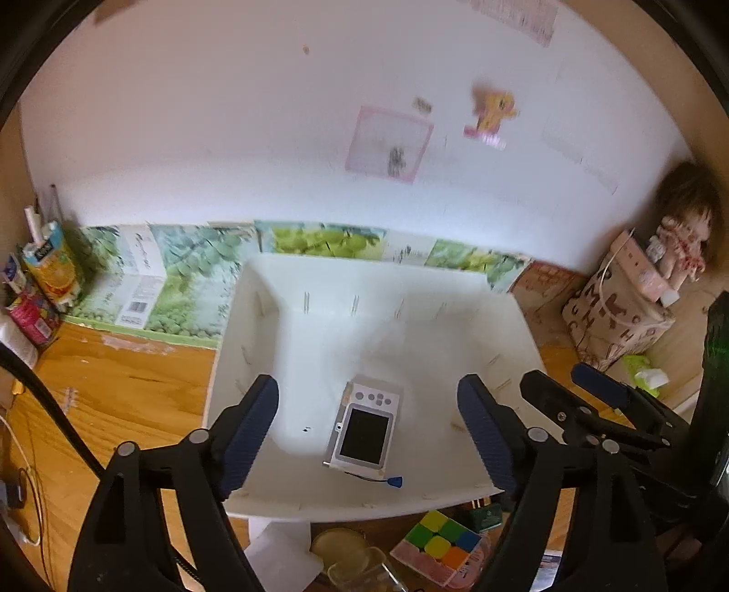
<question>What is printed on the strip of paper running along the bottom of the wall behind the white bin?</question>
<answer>green leaves and fruit</answer>
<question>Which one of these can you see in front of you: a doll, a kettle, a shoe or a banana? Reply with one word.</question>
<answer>doll</answer>
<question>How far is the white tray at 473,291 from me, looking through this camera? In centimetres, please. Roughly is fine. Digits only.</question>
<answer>34</answer>
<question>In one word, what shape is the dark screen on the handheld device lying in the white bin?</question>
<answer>rectangular</answer>
